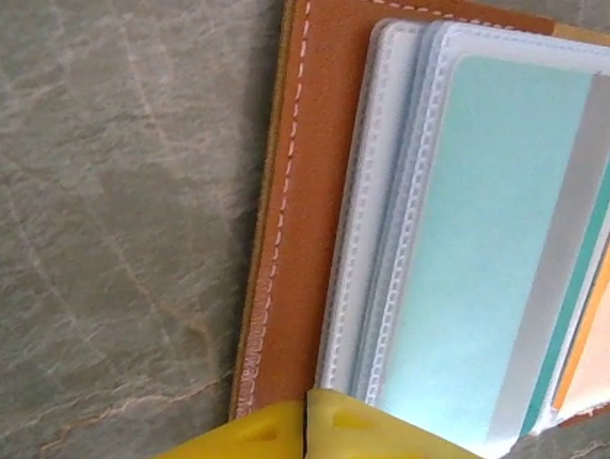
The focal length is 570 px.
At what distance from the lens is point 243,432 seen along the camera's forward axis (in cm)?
7.8

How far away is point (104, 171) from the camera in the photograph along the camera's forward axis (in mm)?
82

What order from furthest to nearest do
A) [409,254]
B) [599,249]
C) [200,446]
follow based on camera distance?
1. [599,249]
2. [409,254]
3. [200,446]

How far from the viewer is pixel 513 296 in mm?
116

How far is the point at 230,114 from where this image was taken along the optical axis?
0.088 m

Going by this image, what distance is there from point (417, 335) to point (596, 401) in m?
0.086

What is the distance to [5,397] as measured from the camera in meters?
0.087

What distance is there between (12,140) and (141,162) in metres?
0.017

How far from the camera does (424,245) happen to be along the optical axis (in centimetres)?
9.8

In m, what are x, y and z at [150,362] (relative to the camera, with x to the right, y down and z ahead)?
(-0.026, 0.022, 0.097)

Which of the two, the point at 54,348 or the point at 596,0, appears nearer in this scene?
the point at 54,348

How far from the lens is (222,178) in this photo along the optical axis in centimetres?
9.1

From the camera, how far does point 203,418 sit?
0.107 m

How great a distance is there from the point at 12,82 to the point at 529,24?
8.8cm

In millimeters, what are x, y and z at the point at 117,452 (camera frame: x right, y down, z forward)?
(-33, 39, 101)

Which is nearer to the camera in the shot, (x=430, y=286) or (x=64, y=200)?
(x=64, y=200)

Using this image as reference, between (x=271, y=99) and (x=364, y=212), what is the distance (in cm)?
2.3

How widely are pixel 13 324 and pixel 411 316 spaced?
0.065 meters

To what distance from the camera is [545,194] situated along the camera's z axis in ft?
0.358

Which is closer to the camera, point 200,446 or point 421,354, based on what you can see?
point 200,446

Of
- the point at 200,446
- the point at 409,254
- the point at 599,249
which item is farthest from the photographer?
the point at 599,249

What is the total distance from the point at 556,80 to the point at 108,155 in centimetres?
7.6

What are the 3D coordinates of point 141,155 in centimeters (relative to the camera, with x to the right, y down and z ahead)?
(-2.4, -1.1, 8.3)
